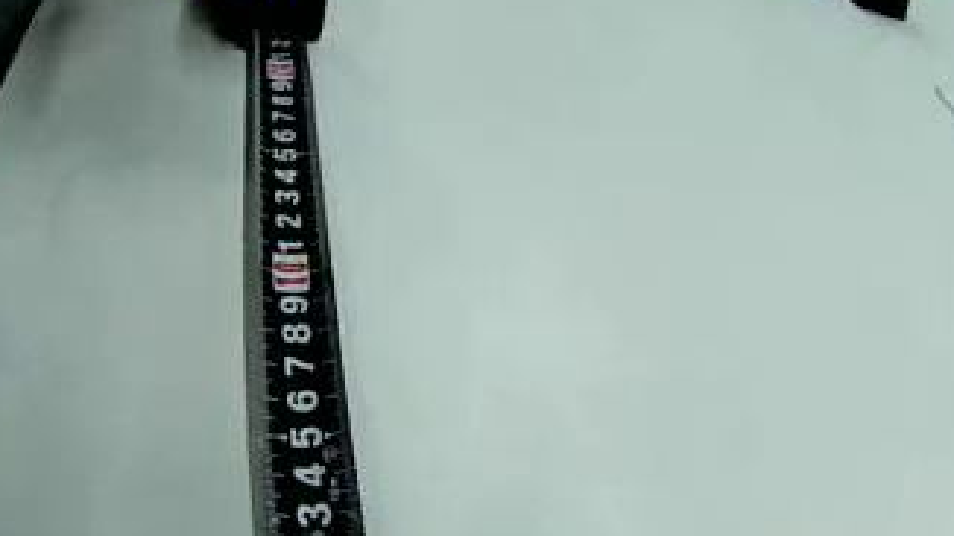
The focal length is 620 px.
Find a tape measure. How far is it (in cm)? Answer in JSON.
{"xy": [308, 502], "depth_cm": 13.9}
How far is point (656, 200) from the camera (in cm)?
21.4
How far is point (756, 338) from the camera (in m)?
0.186
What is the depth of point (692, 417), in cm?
17.0
